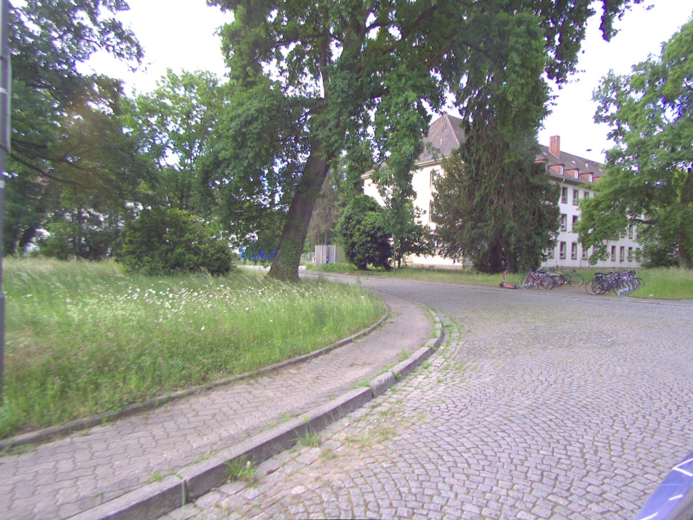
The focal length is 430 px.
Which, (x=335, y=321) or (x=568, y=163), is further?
(x=568, y=163)

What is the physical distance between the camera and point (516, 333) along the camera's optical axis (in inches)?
370

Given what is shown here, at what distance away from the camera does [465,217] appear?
3131 cm

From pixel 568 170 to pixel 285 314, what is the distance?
204ft

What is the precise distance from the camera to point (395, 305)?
13299mm

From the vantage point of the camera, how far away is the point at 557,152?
6519 centimetres

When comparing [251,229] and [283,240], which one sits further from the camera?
[251,229]

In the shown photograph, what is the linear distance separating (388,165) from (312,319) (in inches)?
205

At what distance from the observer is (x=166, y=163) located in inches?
1552

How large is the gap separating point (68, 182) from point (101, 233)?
17943 millimetres

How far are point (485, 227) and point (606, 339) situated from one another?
22474 mm

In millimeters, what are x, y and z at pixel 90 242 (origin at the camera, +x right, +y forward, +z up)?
(-21862, 36510, 1427)

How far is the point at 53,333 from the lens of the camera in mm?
4713

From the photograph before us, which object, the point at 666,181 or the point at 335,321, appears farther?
the point at 666,181

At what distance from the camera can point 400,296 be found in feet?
55.4

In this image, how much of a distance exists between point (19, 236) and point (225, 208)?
37.8 meters

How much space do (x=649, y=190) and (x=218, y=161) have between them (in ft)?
134

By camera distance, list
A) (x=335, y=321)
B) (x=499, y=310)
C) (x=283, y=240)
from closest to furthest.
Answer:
(x=335, y=321) < (x=499, y=310) < (x=283, y=240)

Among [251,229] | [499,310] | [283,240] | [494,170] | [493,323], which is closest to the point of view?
[493,323]

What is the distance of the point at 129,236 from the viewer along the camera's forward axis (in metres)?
23.1

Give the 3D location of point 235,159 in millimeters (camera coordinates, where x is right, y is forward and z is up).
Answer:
(-3445, 13249, 2998)

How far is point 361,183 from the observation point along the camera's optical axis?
42.7ft

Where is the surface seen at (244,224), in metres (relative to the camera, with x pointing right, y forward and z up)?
(-4.78, 19.95, 1.58)
